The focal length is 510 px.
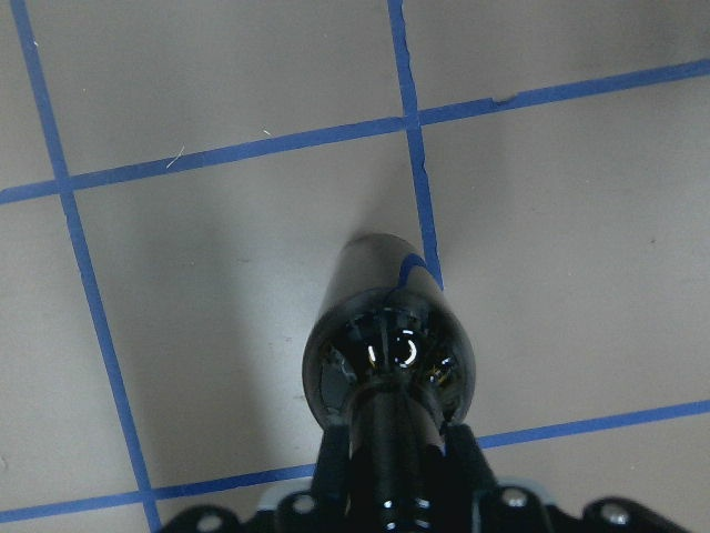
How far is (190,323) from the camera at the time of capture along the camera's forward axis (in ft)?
1.203

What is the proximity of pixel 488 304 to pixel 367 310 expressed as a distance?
0.613ft

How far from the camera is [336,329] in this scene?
0.198m

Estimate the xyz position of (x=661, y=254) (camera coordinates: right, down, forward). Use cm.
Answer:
(20.8, -0.5, 35.4)

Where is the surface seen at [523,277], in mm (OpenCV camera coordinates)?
(113, 10, 358)

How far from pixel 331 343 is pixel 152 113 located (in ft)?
0.761

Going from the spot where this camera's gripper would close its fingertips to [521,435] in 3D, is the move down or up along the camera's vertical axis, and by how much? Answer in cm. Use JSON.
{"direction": "down", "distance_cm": 6.8}

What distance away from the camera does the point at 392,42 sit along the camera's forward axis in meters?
0.330

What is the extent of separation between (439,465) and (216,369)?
267 mm

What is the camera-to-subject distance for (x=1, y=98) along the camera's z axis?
1.113 ft

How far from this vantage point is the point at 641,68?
1.088 ft

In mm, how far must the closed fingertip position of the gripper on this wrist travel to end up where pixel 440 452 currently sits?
19

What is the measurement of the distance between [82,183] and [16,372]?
0.151m

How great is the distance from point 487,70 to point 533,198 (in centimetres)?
8.9

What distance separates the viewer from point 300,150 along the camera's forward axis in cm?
34.3

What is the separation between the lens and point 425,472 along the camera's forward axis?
13.1 centimetres

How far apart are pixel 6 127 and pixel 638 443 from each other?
0.501m

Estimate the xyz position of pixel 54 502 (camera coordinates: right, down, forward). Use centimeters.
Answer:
(-23.8, 18.6, 39.5)

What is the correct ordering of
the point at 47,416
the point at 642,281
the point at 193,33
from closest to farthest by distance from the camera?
the point at 193,33 → the point at 642,281 → the point at 47,416

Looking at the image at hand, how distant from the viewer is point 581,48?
1.082ft

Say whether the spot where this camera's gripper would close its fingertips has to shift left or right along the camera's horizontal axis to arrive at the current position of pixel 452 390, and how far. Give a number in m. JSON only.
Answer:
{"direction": "right", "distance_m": 0.023}

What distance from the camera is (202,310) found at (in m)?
0.365

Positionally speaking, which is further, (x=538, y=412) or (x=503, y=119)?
(x=538, y=412)

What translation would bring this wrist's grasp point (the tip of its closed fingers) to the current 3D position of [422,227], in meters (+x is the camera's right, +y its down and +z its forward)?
(0.031, -0.084, 0.192)

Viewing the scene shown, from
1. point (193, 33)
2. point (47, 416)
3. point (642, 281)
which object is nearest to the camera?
point (193, 33)

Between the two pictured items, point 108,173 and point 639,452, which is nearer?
point 108,173

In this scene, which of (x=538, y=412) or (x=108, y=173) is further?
(x=538, y=412)
